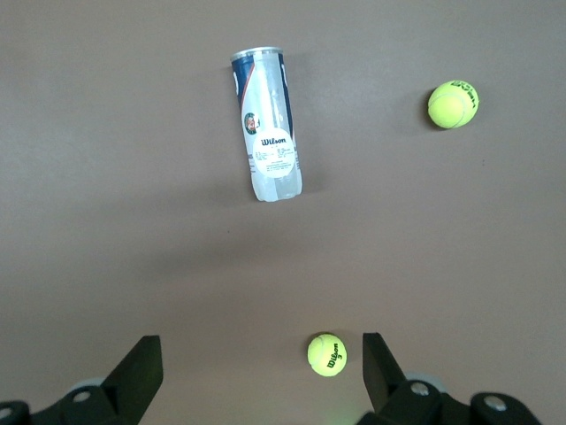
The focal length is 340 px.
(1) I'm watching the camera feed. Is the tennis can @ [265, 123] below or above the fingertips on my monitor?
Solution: Above
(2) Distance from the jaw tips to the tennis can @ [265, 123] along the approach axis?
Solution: Approximately 33 centimeters
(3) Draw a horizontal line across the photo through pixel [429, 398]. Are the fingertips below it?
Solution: No
